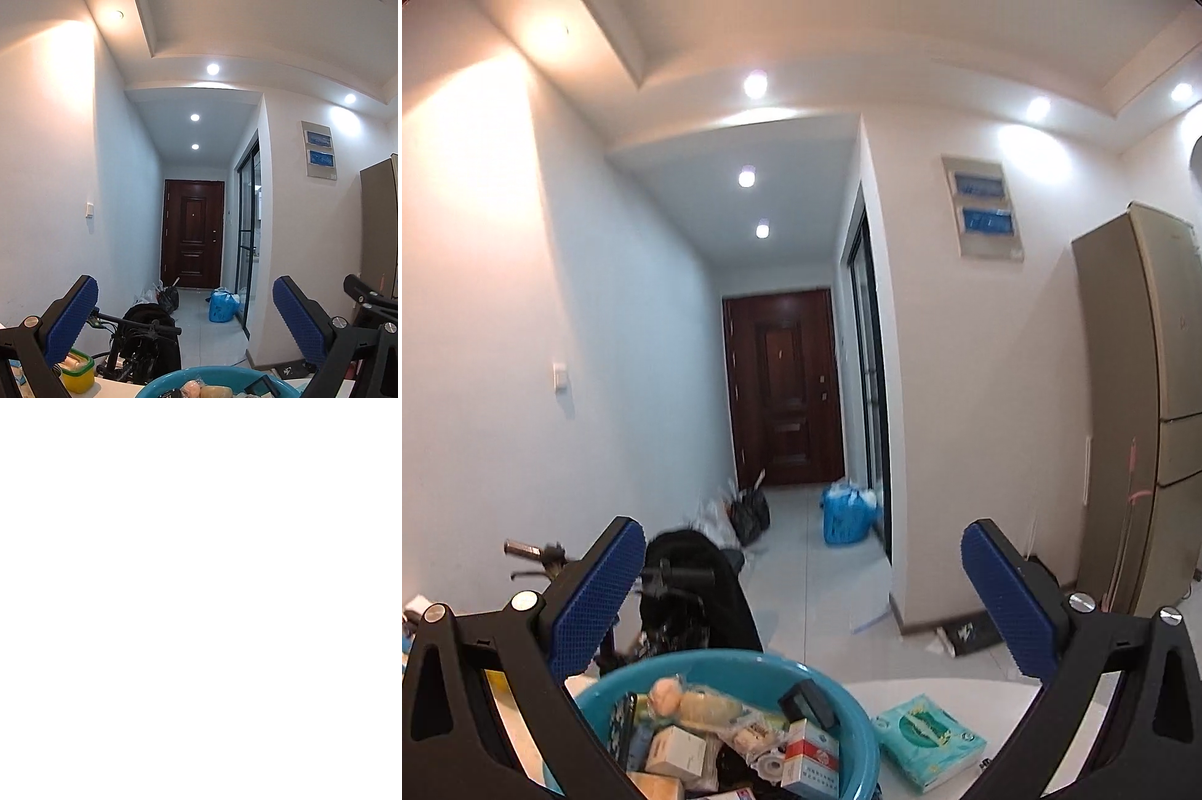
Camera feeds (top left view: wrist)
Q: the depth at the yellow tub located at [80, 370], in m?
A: I'd estimate 0.313 m.
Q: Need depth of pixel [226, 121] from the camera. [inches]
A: Close to 94.9 in.
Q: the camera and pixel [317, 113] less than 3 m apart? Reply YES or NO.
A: YES
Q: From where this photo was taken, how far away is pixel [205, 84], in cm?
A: Roughly 168.8 cm.
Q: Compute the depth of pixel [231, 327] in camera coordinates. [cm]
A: 222.6 cm from the camera.
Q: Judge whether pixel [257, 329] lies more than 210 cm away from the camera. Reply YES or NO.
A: NO
